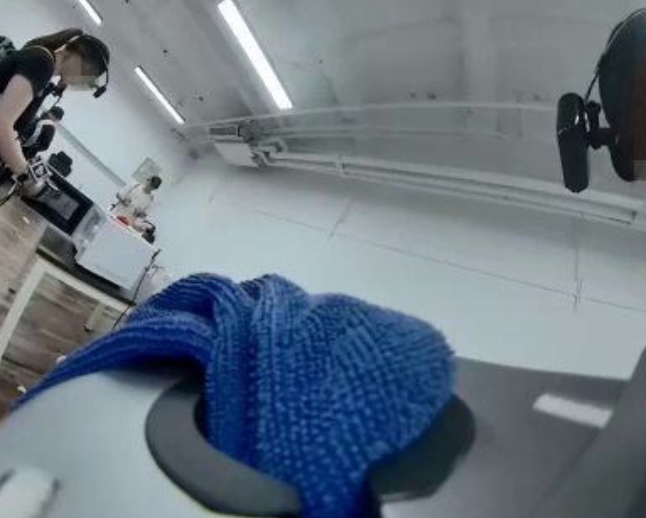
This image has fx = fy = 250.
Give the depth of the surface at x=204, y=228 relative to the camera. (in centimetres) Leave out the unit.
393.8
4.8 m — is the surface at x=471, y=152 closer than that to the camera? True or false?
True.
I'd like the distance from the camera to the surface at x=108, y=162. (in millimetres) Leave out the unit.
3661
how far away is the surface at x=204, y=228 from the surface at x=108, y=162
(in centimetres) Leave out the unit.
248.5
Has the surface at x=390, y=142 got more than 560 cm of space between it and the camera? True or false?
False.
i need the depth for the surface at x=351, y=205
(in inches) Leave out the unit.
122.8
